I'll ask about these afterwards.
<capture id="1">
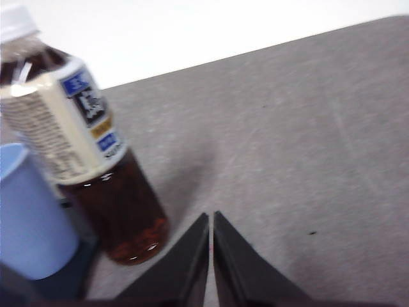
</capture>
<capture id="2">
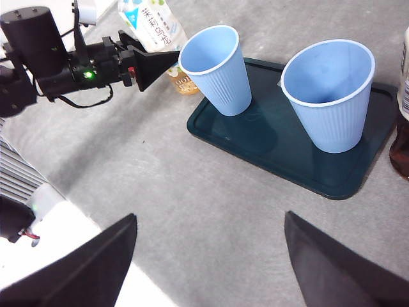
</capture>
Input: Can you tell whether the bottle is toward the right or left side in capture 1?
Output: left
